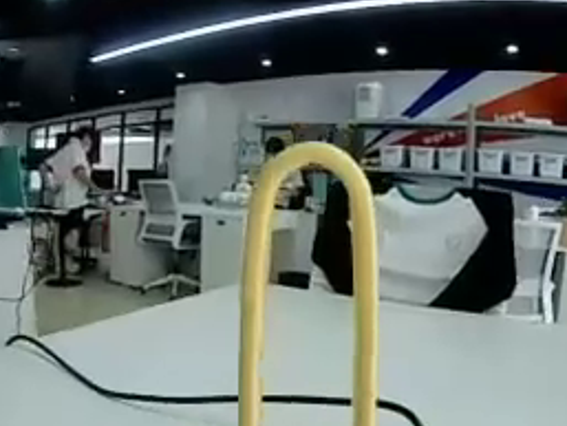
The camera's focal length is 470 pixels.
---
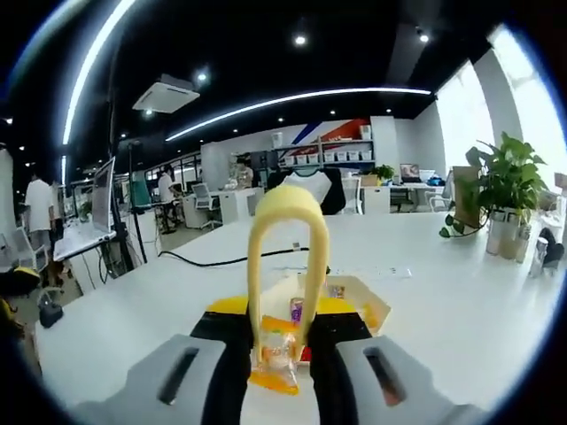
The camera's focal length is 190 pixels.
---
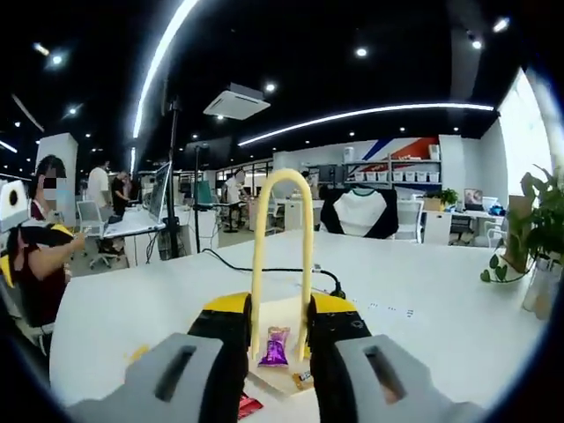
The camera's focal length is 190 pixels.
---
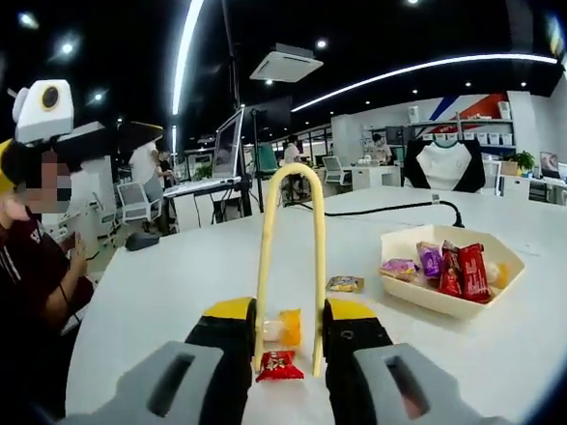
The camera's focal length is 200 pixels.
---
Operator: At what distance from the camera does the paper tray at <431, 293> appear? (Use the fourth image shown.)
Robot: I'd say 0.13 metres.
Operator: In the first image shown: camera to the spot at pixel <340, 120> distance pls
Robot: 5.54 metres, roughly.
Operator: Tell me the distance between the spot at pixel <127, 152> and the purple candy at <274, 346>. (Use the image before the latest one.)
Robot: Approximately 5.97 metres.
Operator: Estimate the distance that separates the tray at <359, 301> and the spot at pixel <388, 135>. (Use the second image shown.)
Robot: Best guess: 5.05 metres.
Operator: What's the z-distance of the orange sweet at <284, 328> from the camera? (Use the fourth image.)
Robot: The depth is 0.15 metres.
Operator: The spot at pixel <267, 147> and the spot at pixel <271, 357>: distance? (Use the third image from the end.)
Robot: My estimate is 5.65 metres.
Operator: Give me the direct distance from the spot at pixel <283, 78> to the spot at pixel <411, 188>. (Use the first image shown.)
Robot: That's roughly 5.07 metres.
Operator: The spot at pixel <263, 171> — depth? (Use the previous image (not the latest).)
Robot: Depth: 5.94 metres.
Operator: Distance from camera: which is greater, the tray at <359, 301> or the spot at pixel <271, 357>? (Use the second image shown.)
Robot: Probably the tray at <359, 301>.
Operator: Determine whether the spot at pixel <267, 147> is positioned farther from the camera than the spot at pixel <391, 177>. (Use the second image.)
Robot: yep
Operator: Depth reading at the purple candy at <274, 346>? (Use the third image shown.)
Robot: The depth is 0.20 metres.
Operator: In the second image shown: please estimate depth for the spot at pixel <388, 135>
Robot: I'd estimate 4.00 metres.
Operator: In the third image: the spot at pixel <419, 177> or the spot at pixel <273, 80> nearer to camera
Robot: The spot at pixel <273, 80>, it seems.
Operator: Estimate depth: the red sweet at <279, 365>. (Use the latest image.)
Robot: Somewhere near 0.11 metres.
